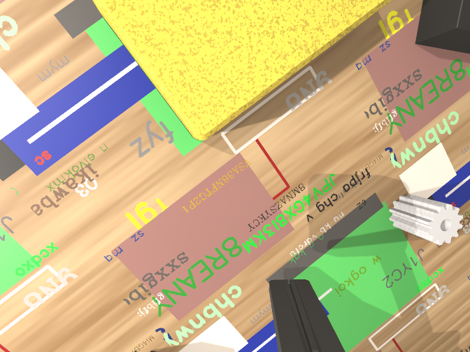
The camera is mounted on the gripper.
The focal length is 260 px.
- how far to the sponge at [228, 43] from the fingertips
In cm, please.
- 10.1 cm
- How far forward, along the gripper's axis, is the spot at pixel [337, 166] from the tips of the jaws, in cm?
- 3.7 cm
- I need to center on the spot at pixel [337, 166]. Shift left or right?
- right
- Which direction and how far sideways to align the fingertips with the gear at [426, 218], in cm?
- right 7.1 cm
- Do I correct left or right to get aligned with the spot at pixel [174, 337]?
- left
